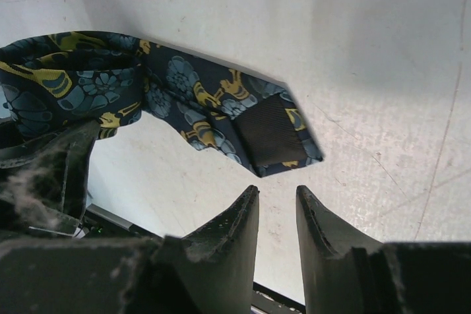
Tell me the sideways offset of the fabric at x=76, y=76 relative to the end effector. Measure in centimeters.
Should be 12.8 cm to the left.
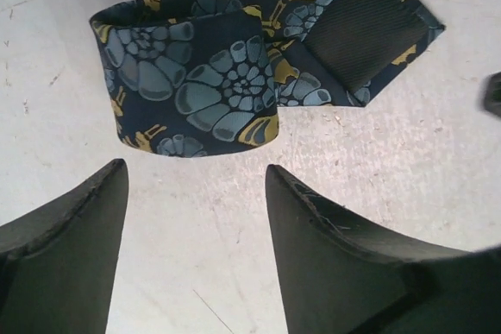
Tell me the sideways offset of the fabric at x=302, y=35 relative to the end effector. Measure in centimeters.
Should be 6.0 cm to the right.
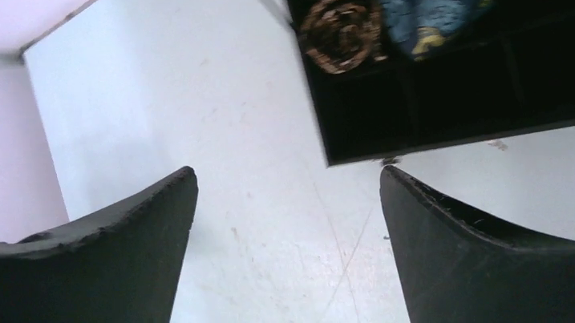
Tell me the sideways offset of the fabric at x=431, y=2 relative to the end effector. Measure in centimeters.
Should be 11.2 cm to the right.
